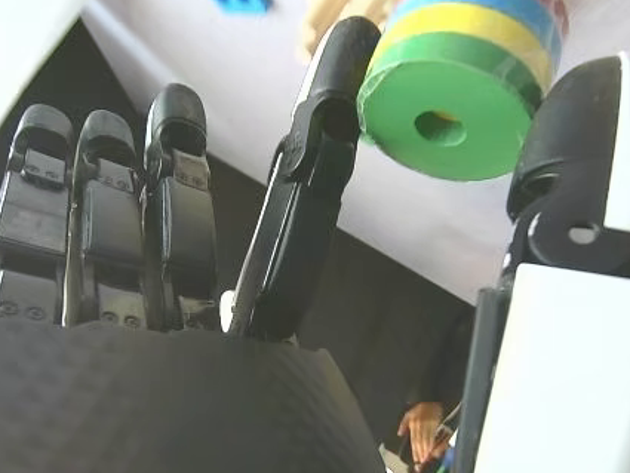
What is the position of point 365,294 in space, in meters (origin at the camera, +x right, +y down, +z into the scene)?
(0.091, 0.106, 0.908)

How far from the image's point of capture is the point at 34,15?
0.379 meters

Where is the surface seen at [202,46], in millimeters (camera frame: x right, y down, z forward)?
(-102, -169, 467)

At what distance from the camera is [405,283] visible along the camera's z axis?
36.36 inches

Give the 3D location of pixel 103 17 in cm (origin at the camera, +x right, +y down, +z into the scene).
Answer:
(-21.5, -22.1, 51.9)

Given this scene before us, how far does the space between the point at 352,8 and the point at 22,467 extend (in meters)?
0.238

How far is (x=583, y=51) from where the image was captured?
0.835ft

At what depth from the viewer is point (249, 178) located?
2.734ft

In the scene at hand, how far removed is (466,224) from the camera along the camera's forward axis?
0.544m

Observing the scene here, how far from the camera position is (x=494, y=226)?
0.506 meters

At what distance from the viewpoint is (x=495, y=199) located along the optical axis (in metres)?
0.454

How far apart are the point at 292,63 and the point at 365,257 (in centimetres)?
52.5

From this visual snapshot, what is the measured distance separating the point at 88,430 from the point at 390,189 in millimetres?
521

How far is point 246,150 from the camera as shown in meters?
0.697

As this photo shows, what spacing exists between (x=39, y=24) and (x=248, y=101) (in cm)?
20.8

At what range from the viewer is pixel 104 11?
50.4 cm

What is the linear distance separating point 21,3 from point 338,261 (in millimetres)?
613
